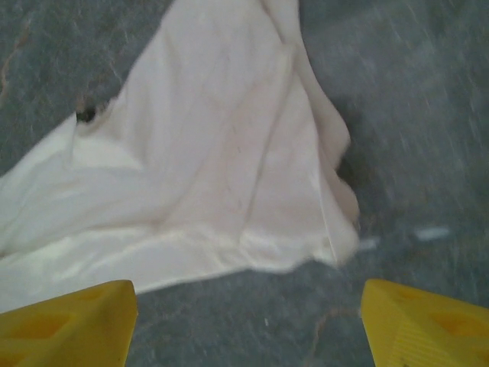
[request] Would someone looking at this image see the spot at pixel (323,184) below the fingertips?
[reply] no
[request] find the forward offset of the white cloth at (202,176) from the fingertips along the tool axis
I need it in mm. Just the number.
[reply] 195
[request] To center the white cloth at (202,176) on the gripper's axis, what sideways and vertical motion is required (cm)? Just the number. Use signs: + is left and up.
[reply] +4, -5
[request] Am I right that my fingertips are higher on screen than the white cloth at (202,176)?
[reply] no
